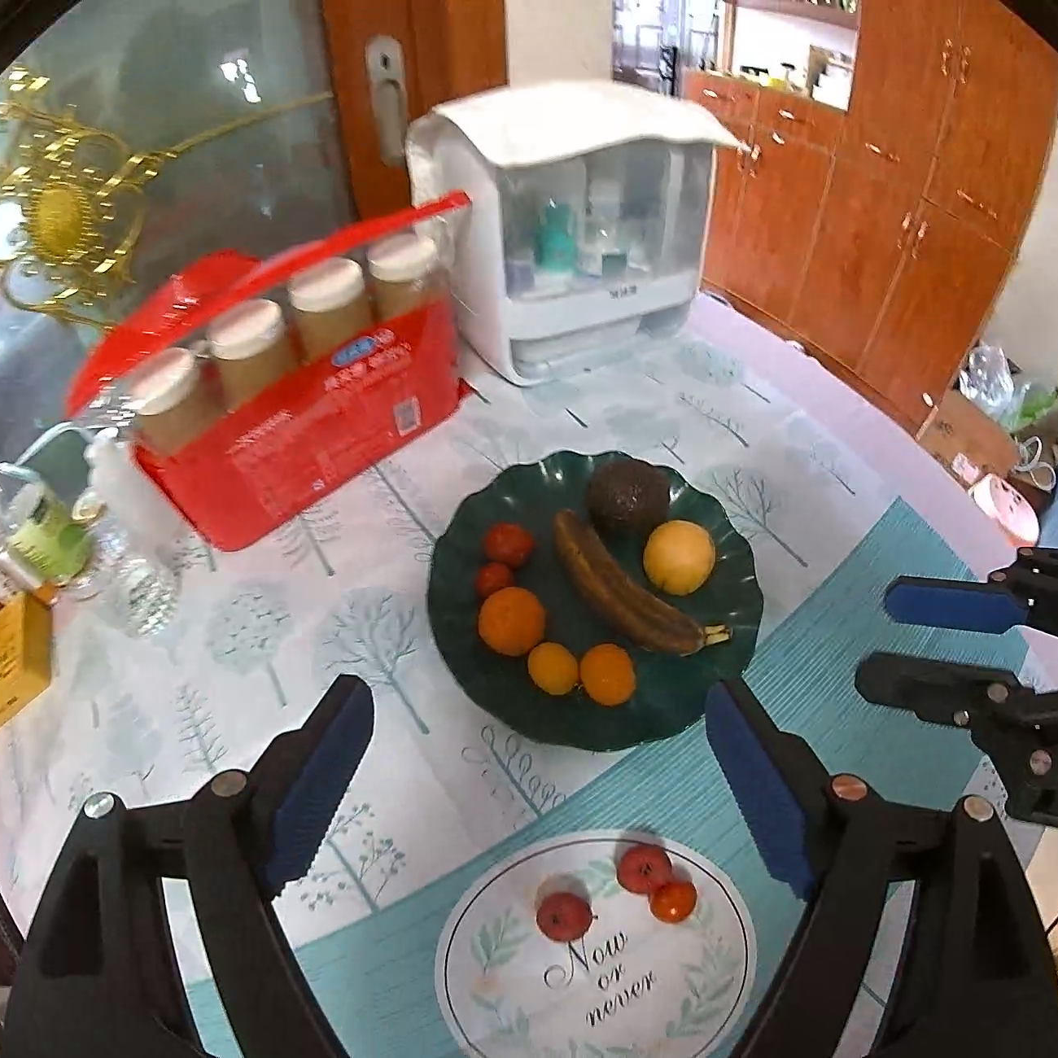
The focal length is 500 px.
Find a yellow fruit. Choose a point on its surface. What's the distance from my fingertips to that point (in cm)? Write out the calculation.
Where the fingertips would meet: at (532, 681), depth ≈ 13.1 cm
Yellow fruit: at (679, 558), depth ≈ 33.4 cm
Forward = object depth - fingertip depth = 33.4 - 13.1 = 20.3 cm
Right of the fingertips ≈ 10.1 cm
Down from the fingertips ≈ -3.0 cm
Total distance = sqrt(forward^2 + right^2 + down^2) = sqrt(20.3^2 + 10.1^2 + (-3.0)^2) = 22.9 cm
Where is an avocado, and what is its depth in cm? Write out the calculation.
Pixel: (628, 493)
Edge pixels: (585, 495), (670, 499)
Apparent span = sqrt((670 - 585)^2 + (499 - 495)^2) = 85 px
Physical span ≈ 6.4 cm
Depth = focal length * physical span / apparent span = 500 * 6.4 / 85 = 37.6 cm
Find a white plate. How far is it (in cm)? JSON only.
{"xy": [504, 977], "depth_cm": 22.5}
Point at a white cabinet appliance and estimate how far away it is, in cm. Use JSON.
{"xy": [586, 237], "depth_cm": 39.7}
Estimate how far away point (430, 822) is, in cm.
28.4
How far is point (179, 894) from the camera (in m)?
0.23
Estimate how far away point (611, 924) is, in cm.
24.5
